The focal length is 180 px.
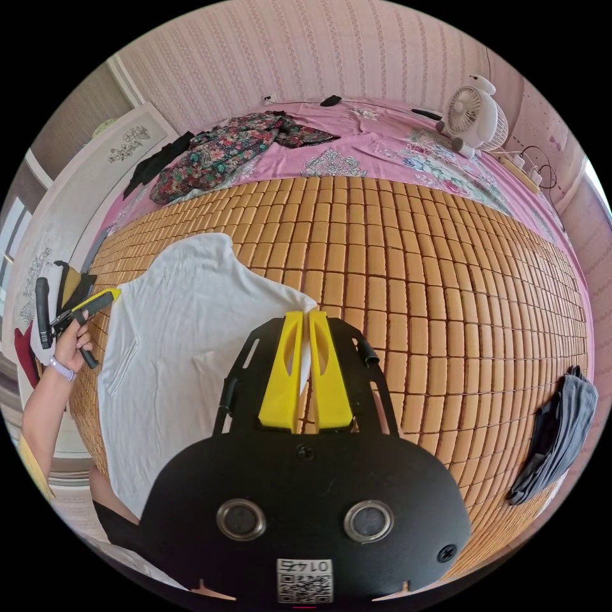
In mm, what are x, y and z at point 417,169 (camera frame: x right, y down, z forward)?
(229, -287, 250)

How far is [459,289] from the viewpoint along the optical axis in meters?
0.17

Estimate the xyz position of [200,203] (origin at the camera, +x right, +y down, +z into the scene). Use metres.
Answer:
(-0.230, -0.237, 0.315)

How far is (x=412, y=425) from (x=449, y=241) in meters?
0.23

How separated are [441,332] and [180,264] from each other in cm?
37.6

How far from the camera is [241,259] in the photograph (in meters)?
0.23

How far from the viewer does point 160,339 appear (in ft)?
0.72

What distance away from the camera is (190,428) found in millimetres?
173

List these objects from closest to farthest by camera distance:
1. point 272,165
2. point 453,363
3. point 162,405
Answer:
point 453,363 < point 162,405 < point 272,165

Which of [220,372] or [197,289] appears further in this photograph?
[197,289]

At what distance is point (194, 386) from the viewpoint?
0.623 ft

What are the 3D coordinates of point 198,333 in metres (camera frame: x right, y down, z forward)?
(-0.139, 0.030, 0.210)

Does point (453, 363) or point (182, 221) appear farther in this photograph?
point (182, 221)

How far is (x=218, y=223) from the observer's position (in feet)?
0.89

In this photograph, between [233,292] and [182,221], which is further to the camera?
[182,221]

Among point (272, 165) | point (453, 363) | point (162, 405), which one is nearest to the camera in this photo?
point (453, 363)

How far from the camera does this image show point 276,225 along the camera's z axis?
9.45 inches

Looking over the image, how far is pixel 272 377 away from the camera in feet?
0.24

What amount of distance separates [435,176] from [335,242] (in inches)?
11.49

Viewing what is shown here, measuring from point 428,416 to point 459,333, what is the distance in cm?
9.5

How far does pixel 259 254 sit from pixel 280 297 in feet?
0.25

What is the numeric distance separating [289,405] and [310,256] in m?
0.18

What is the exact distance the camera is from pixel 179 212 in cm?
32.6
